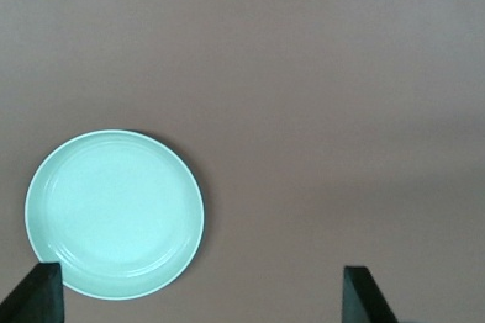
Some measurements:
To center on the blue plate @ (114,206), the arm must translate left.
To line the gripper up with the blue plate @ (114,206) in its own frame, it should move 130 mm to the left and 105 mm down.
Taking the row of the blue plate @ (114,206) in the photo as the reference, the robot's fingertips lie below it.
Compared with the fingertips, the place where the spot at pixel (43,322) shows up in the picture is lower.
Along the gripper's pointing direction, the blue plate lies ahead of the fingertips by 381 mm.
